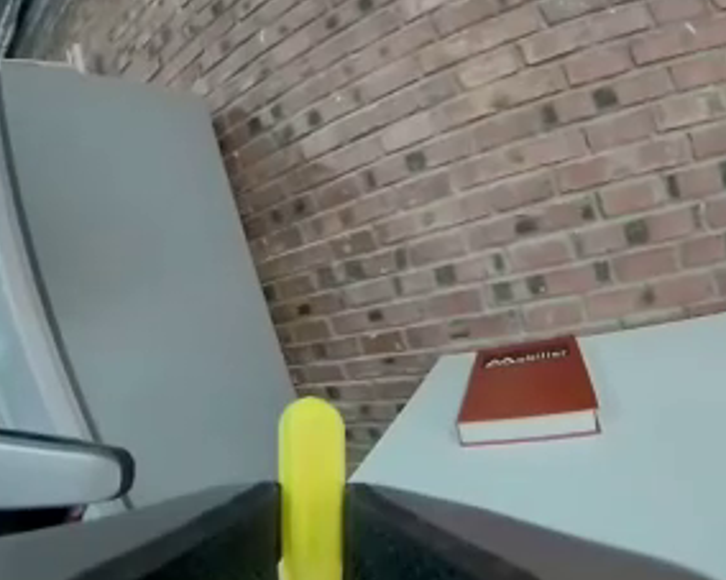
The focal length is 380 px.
- point (x=614, y=397) camera distance: 0.47 meters
- point (x=486, y=374) depth: 0.59 meters
- distance camera to point (x=259, y=21): 0.83 meters
- real distance point (x=297, y=31) to point (x=259, y=21): 0.13 meters
